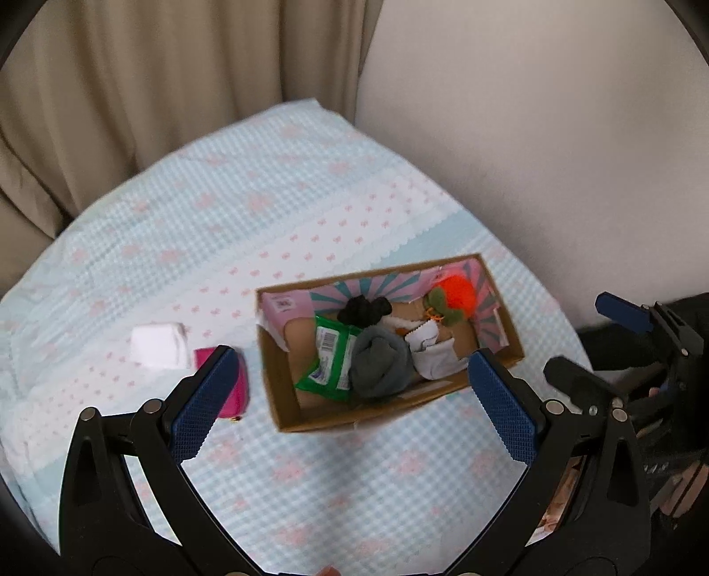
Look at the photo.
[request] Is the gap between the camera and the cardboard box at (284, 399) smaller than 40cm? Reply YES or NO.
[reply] YES.
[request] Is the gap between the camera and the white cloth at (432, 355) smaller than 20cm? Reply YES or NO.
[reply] NO.
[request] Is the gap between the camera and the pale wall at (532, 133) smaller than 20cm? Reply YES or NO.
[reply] NO.
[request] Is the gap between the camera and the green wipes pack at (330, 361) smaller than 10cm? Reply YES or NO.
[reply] NO.
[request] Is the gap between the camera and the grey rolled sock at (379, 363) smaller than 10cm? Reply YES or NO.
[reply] NO.
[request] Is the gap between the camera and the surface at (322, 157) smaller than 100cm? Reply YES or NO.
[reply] YES.
